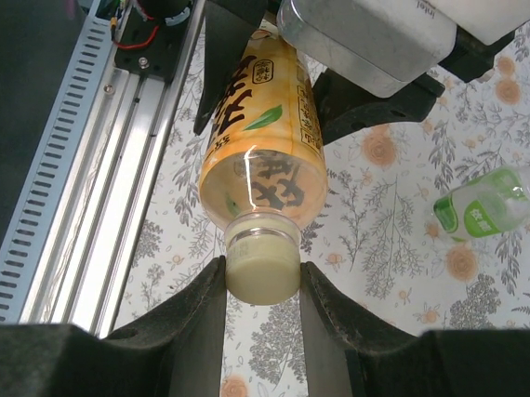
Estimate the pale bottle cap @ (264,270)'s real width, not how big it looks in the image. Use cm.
Approx. 2.8 cm

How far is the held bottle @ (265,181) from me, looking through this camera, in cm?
Approx. 15.5 cm

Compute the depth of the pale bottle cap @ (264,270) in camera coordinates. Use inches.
Approx. 5.4 in

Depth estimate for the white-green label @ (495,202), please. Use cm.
Approx. 34.6 cm

